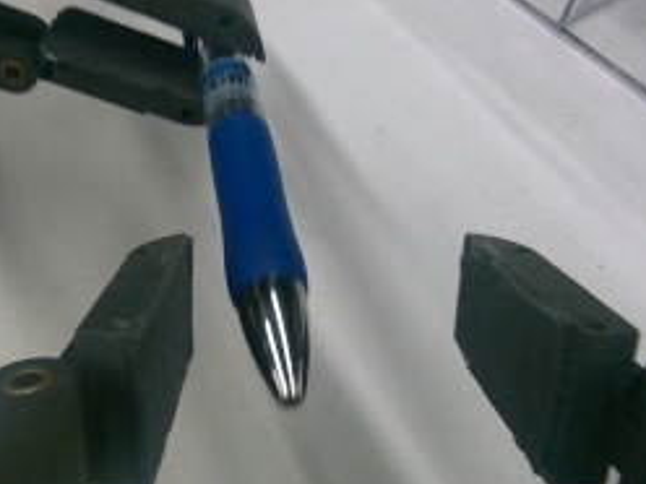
Input: is the camera less than 10 cm away from the spot at pixel column 589, row 326
Return a boolean.
Output: true
Input: Check whether the spot at pixel column 157, row 425 lies at a greater depth than the spot at pixel column 524, row 258. Return a boolean.
Output: false
Input: Could you figure out which of the spot at pixel column 287, row 269 and the spot at pixel column 269, row 58 is farther away?
Output: the spot at pixel column 269, row 58
Input: From this vantage point, how far off is the spot at pixel column 277, row 297 in centimeters?
Output: ~9.4 cm
Input: Estimate depth: the spot at pixel column 524, row 409. Use centimeters.
Output: ~8.3 cm
Input: Estimate the true distance between the spot at pixel column 524, row 409 and the spot at pixel column 277, row 297. Use centimeters.
Output: ~4.0 cm
